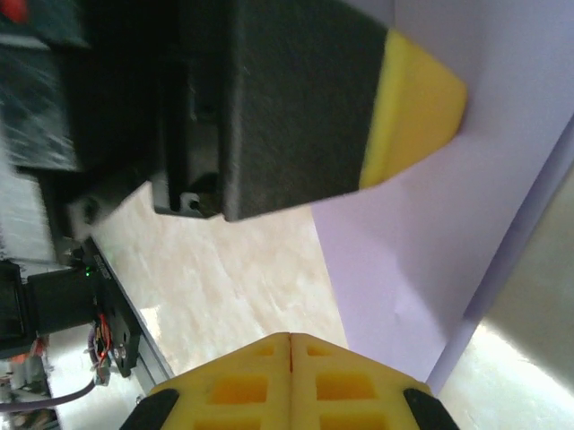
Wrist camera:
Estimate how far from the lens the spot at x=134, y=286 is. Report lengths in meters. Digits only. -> 0.321
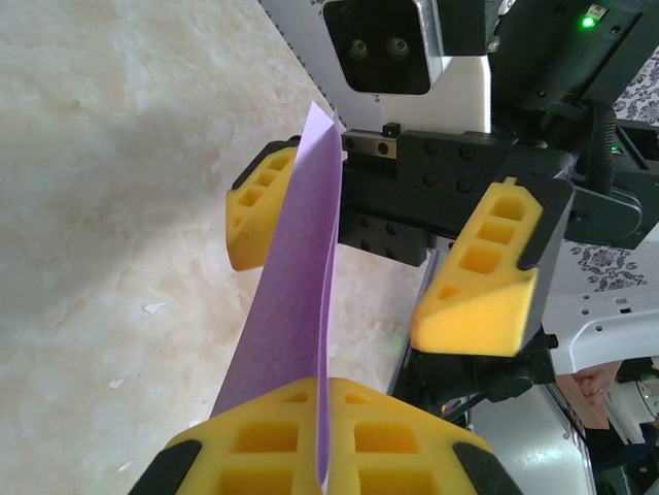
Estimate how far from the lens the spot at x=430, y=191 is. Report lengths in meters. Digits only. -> 0.183
